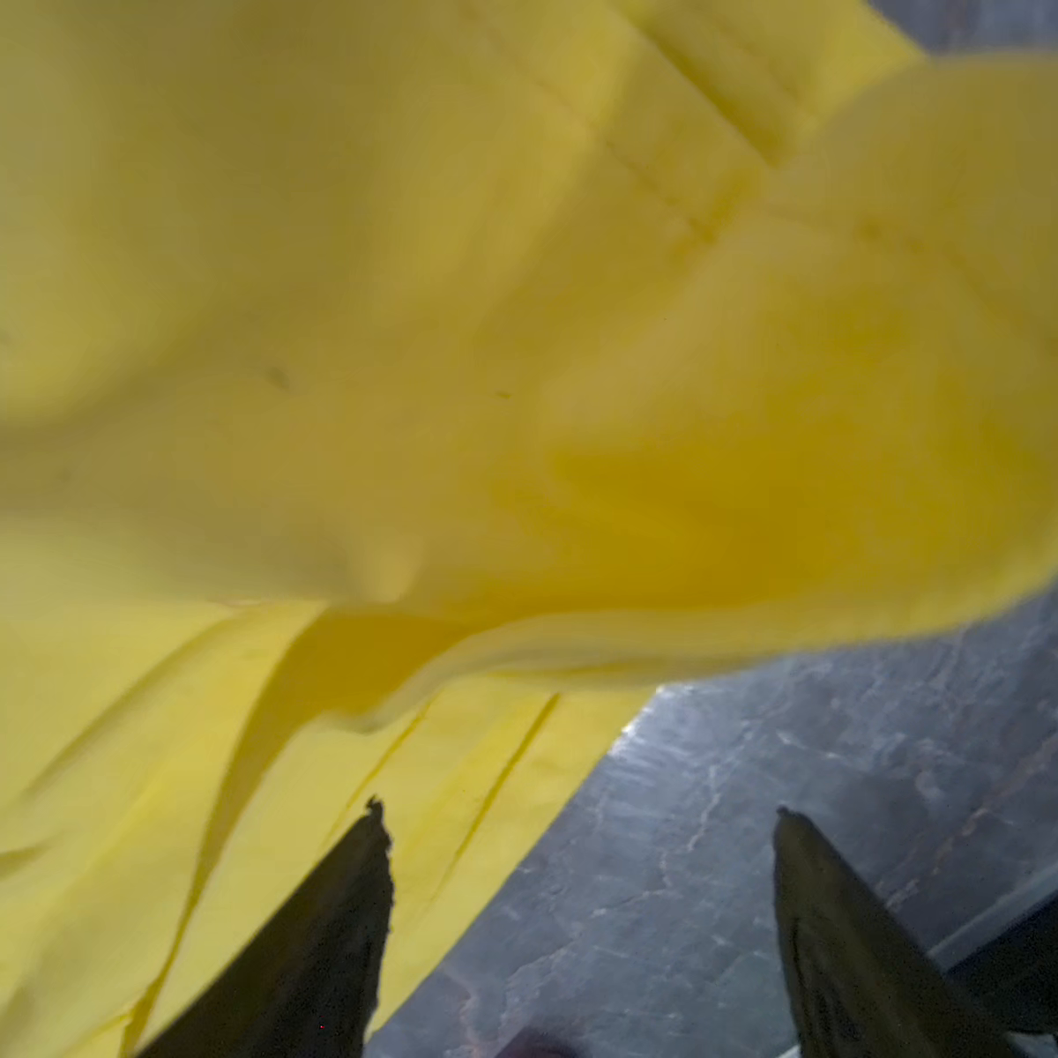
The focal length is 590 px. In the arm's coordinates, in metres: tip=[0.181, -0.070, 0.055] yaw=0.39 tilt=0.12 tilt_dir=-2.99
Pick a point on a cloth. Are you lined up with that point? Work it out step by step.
Cloth: at (362, 380)
Where the gripper would land: (599, 669)
Error right in the image: about -0.049 m
Error up in the image: about 0.060 m
Image right, in the arm's axes = (cos(yaw), sin(yaw)) = (cos(0.39), sin(0.39)) = (0.925, 0.380)
Image up, in the arm's axes = (-sin(yaw), cos(yaw)) = (-0.380, 0.925)
Move = error right * image right + error up * image up = -0.049 * (0.925, 0.380) + 0.060 * (-0.380, 0.925) = (-0.068, 0.037) m
New position = tip + move = (0.181, -0.070) + (-0.068, 0.037) = (0.113, -0.033) m
Length of the move = sqrt((-0.068)^2 + 0.037^2) = 0.077 m
Lined up (within 0.02 m)? 0.077 >= 0.02, so no
